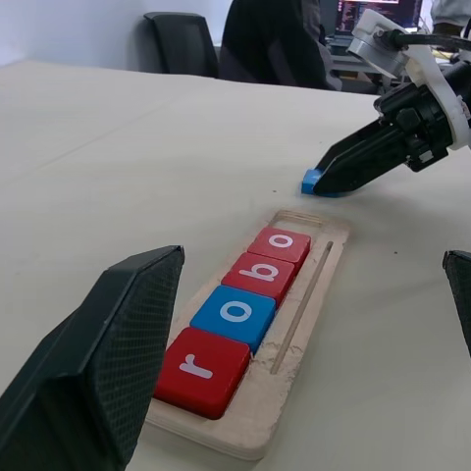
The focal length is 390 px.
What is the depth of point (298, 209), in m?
0.272
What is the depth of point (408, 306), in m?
0.191
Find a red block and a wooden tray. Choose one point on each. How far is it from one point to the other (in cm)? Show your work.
Red block: at (255, 274), depth ≈ 18.7 cm
Wooden tray: at (242, 434), depth ≈ 11.8 cm
Offset in the image plane ≈ 4.3 cm
Depth offset = 18.7 - 11.8 = 6.9 cm
Distance = √(offset in the image plane² + depth offset²) = √(4.3² + 6.9²) = 8.1 cm
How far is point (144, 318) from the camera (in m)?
0.075
